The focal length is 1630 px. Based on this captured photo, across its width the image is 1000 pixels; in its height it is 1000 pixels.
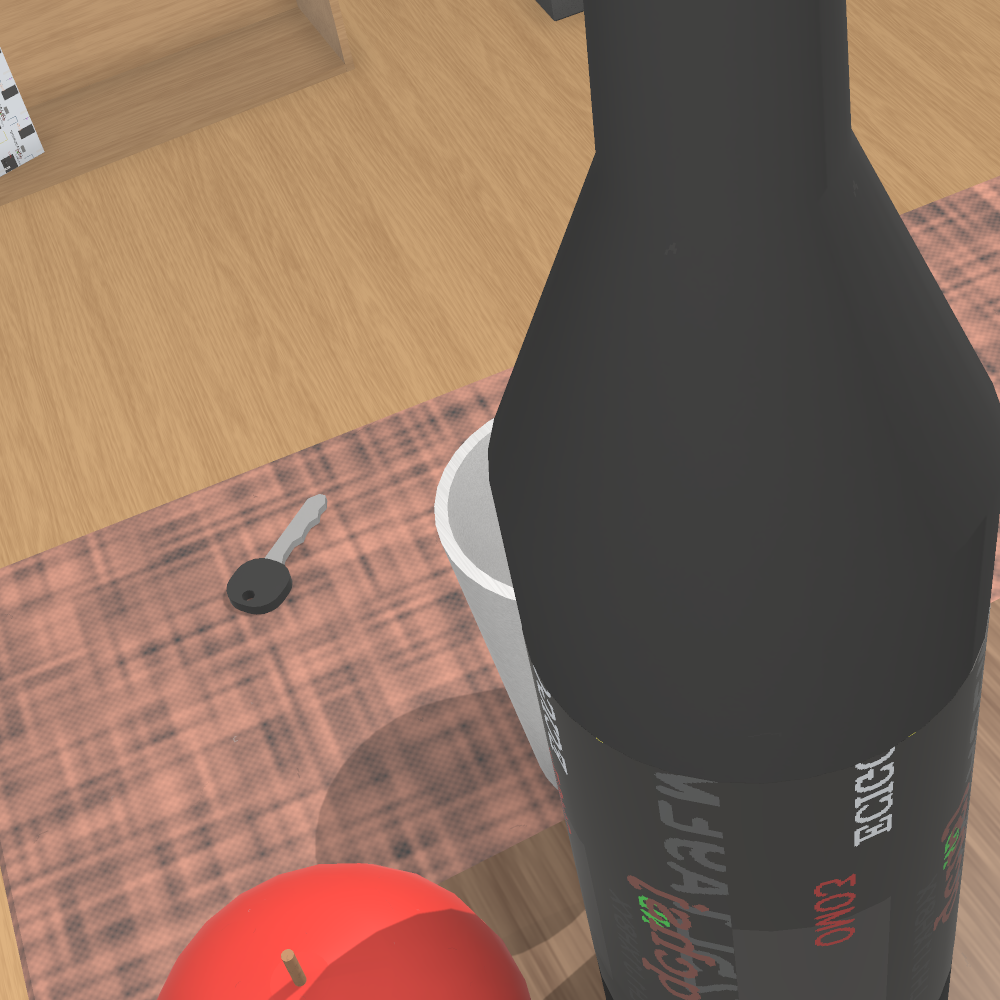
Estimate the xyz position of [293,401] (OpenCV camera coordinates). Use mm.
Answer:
(-201, -96, 1590)

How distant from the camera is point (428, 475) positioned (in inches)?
20.09

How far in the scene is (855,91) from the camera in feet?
5.903

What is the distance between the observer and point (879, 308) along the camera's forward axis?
0.673 ft

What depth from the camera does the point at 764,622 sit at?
8.50 inches

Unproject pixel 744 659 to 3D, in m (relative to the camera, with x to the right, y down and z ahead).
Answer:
(0.033, 0.022, 0.221)

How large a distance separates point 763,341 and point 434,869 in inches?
9.71

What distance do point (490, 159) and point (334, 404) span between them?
15.81 inches

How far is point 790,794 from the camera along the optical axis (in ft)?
0.803

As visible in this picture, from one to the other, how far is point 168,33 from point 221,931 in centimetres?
186.9

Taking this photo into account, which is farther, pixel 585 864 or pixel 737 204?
pixel 585 864

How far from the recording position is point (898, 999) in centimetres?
30.8

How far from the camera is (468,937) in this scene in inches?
12.98

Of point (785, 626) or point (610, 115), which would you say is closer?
point (610, 115)

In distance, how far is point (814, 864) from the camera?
0.260m

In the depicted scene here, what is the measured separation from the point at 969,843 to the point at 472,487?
14.9 centimetres

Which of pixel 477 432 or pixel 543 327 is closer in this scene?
pixel 543 327
